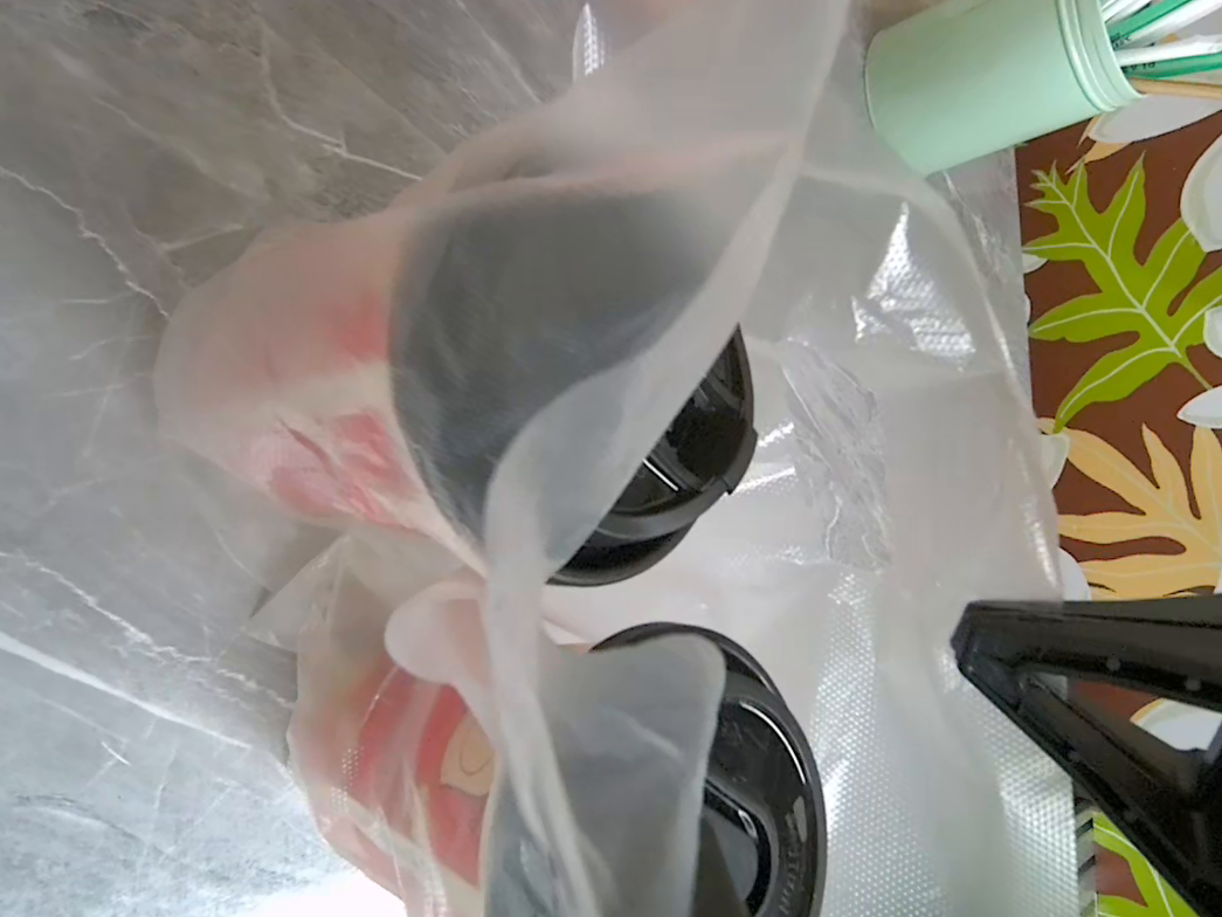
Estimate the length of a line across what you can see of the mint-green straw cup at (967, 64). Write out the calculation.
Physical size ≈ 15.2 cm
Edge pixels: (867, 100), (1101, 18)
Apparent size = √((1101 - 867)² + (100 - 18)²) = 248 px
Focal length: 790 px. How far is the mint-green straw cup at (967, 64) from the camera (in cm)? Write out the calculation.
Distance from the camera = focal length · physical size / apparent size = 790 · 15.2 / 248 = 48.4 cm
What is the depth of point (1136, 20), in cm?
51.0
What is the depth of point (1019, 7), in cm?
48.3
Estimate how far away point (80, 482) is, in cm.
24.8
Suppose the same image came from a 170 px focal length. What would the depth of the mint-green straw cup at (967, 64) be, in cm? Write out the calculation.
Distance from the camera = focal length · physical size / apparent size = 170 · 15.2 / 248 = 10.4 cm
